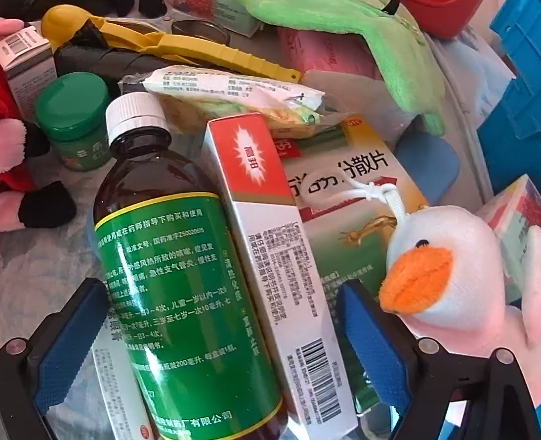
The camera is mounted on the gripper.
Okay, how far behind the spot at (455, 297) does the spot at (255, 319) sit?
0.9 inches.
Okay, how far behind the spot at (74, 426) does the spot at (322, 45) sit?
2.0 inches.
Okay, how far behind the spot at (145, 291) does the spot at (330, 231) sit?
2.1 inches.
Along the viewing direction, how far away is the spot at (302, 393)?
3.8 inches.
